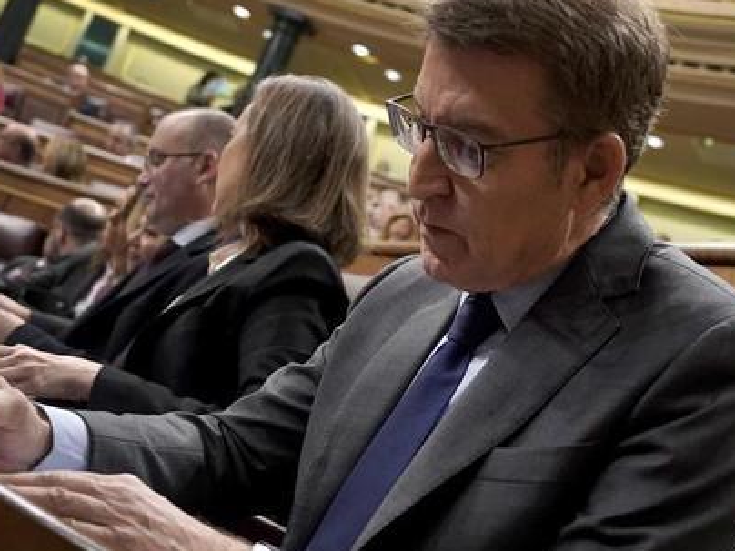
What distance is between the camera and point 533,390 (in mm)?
996

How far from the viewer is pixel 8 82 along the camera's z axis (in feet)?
35.4

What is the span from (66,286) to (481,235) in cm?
270

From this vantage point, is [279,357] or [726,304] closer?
[726,304]

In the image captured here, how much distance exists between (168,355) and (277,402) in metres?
0.63

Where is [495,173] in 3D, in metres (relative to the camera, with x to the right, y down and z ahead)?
(0.12, -0.10, 1.06)

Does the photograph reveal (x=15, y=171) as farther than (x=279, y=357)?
Yes

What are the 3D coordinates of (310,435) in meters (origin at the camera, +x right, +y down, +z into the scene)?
(-0.06, 0.18, 1.20)

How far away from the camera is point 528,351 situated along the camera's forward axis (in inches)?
40.5

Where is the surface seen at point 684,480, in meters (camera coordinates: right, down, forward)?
(0.26, 0.17, 0.88)

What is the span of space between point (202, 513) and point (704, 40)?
30.0ft

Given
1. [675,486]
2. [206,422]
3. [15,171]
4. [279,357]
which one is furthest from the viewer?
[15,171]

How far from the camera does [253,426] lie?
132 centimetres

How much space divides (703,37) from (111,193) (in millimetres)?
5616

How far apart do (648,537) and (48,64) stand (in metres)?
13.8

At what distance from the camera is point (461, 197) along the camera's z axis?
3.58 ft

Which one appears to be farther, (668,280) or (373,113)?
(373,113)

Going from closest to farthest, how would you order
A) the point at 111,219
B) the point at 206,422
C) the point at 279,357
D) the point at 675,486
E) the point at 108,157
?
the point at 675,486
the point at 206,422
the point at 279,357
the point at 111,219
the point at 108,157

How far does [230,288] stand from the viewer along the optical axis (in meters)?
1.86

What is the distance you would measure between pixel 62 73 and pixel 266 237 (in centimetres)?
1242

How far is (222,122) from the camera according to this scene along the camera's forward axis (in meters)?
2.63

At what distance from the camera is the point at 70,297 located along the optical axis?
3.46 meters

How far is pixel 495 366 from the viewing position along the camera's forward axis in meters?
1.03
